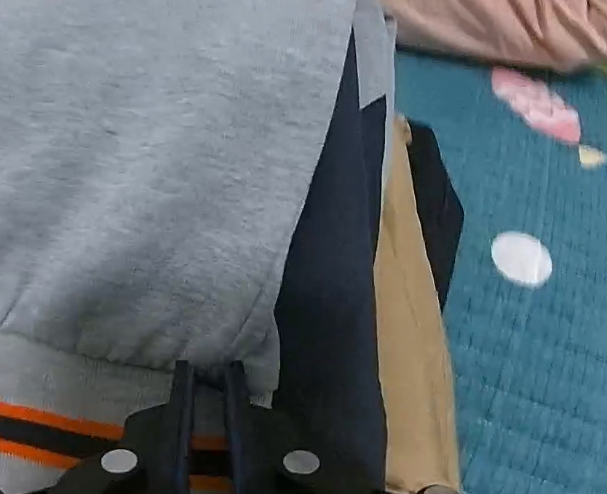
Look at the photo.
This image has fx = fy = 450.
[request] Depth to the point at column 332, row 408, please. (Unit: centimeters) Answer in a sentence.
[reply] I'd estimate 10.2cm.
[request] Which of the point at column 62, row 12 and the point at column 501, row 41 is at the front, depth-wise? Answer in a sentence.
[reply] The point at column 62, row 12 is closer.
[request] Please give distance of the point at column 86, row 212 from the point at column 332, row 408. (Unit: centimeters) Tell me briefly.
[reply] Close to 7.9cm.
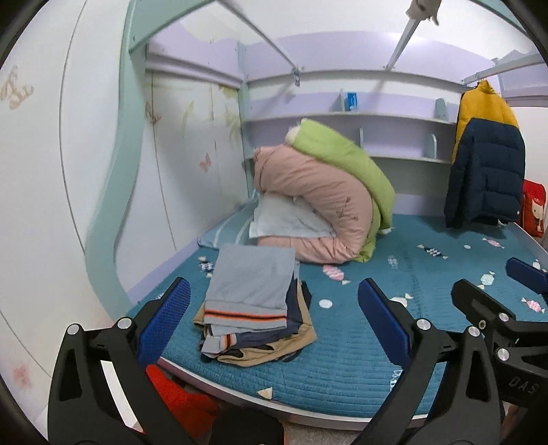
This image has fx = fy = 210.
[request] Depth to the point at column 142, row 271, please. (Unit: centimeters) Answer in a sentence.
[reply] I'd estimate 66.4cm.
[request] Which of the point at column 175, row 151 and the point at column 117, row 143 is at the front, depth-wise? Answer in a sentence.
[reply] The point at column 117, row 143 is closer.
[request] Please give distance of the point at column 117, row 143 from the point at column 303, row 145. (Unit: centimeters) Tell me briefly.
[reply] Close to 69.5cm.
